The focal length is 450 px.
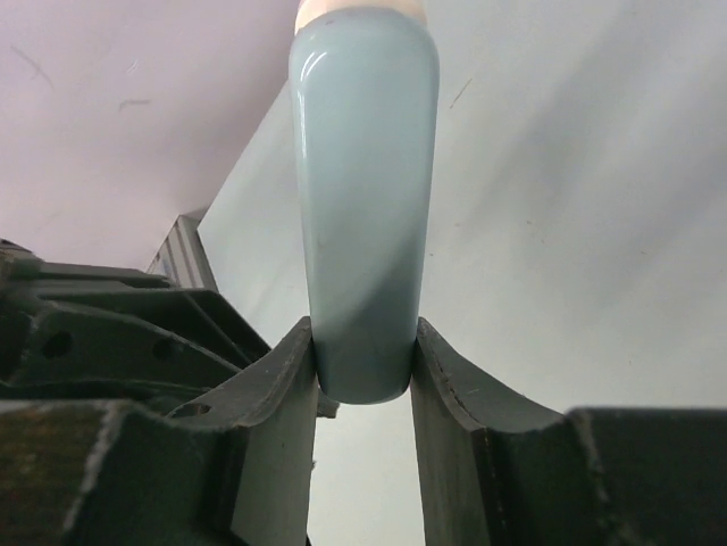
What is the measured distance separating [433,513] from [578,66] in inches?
10.79

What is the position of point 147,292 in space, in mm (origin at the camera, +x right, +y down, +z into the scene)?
(-80, 6, 159)

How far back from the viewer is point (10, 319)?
0.385ft

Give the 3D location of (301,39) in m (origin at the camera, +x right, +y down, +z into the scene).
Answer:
(-0.013, -0.047, 0.088)

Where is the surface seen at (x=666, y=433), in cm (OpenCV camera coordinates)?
(2.2, 1.2, 3.3)

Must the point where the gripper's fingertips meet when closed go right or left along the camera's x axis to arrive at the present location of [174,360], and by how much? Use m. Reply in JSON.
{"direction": "left", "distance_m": 0.065}

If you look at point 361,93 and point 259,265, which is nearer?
point 361,93

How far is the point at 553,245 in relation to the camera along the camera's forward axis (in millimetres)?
255

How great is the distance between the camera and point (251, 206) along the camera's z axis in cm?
51.1

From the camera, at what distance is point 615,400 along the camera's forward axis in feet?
0.705

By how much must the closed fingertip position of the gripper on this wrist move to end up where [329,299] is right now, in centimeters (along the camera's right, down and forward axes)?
(-0.9, -1.1, -3.5)

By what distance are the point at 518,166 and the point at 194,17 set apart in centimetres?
39.2

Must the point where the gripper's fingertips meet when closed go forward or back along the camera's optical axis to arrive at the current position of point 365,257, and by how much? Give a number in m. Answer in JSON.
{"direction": "back", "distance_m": 0.042}

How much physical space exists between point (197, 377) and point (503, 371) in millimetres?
173

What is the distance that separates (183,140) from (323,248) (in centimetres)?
51.7

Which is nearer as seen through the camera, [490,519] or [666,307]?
[490,519]

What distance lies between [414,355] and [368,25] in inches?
3.30

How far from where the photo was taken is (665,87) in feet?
0.762

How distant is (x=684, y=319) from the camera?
0.667 ft

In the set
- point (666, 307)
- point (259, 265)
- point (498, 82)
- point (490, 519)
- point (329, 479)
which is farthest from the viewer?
point (259, 265)

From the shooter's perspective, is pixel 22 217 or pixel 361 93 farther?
pixel 22 217

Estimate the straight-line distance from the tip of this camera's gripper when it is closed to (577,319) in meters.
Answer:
0.142

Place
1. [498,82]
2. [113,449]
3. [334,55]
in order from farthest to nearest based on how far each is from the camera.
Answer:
[498,82], [334,55], [113,449]

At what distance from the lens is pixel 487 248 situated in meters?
0.284

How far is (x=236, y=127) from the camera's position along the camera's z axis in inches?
22.19

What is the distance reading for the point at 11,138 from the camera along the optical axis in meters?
0.472

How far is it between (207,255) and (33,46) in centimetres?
26.7
